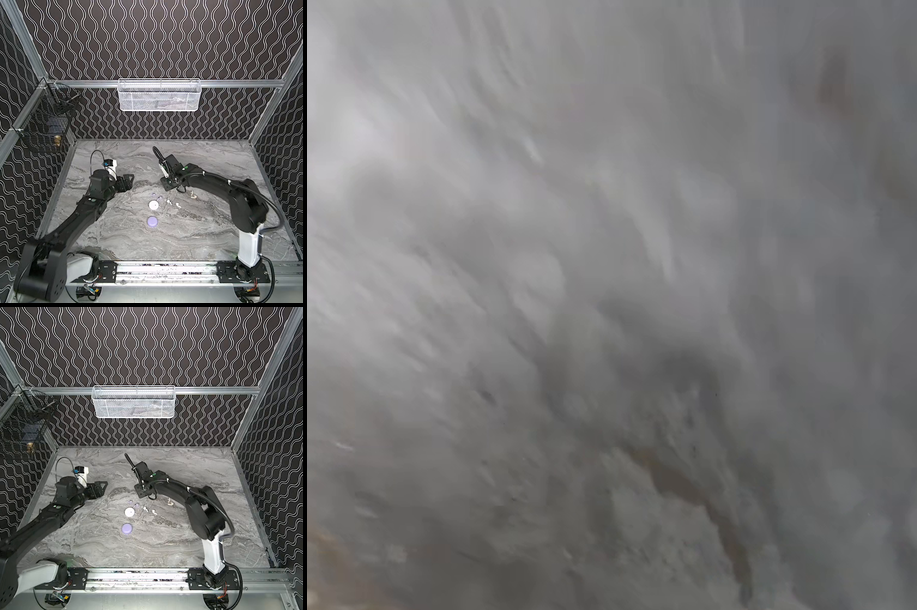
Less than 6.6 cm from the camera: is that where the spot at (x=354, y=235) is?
No.
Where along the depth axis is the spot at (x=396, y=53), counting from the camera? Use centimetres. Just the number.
16.4
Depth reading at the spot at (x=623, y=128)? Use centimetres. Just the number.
17.9
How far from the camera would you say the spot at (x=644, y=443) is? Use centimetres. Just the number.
17.1
